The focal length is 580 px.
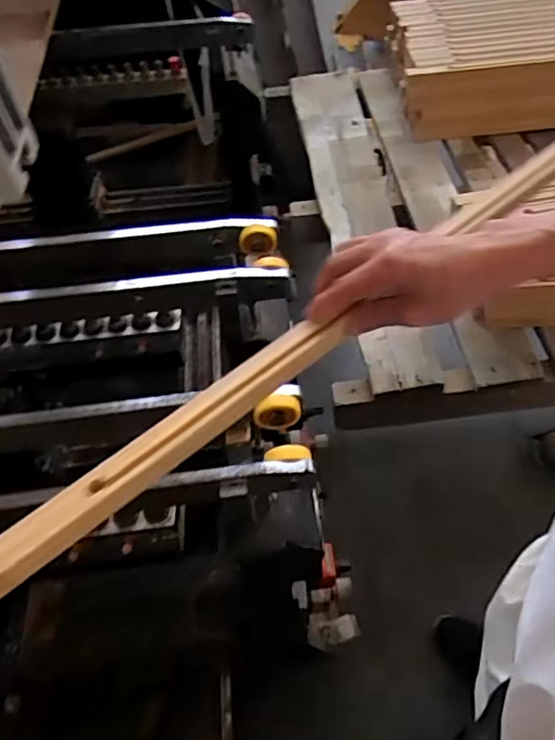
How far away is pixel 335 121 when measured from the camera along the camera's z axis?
4.063 ft

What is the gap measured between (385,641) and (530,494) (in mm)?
562

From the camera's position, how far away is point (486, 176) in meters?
1.083

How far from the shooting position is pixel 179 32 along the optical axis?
110.1 centimetres

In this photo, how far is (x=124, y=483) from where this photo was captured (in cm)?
40.2

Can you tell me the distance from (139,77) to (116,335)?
2.520ft

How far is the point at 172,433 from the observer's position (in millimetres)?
419

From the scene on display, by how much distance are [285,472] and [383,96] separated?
1041 mm

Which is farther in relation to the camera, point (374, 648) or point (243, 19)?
point (374, 648)

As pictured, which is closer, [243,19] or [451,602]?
[243,19]

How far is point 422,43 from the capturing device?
44.24 inches

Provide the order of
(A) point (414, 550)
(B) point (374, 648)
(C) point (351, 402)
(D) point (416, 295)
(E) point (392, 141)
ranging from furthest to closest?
(A) point (414, 550) → (B) point (374, 648) → (E) point (392, 141) → (C) point (351, 402) → (D) point (416, 295)

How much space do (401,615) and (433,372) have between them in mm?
915

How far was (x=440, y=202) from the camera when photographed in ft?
3.470

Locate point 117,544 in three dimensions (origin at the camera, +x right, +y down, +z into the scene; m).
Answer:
(-0.170, 0.184, 0.653)

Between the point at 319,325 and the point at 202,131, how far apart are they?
1806mm

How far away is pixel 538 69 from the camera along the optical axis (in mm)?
1048

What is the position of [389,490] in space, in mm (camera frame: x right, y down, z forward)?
(321, 338, 1671)

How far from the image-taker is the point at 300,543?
64.9 centimetres

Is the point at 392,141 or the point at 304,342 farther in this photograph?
the point at 392,141

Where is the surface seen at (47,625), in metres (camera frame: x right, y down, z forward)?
(-0.338, 0.374, 0.923)

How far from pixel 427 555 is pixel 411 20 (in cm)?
134.4

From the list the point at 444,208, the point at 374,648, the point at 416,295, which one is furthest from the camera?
the point at 374,648
